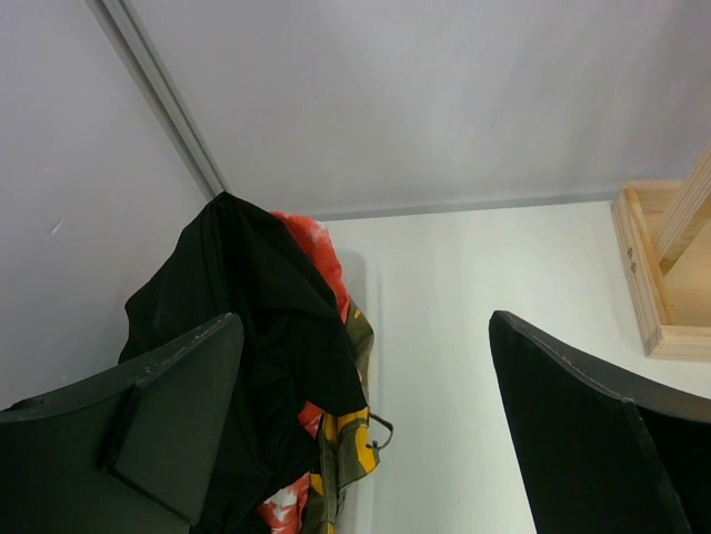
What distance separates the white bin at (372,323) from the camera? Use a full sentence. The white bin at (372,323) lies at roughly 45.0 cm from the camera.
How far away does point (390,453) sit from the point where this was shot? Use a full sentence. Point (390,453) sits 47.1 cm from the camera.
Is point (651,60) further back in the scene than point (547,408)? Yes.
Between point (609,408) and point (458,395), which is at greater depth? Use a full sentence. Between point (609,408) and point (458,395), the object deeper in the scene is point (458,395).
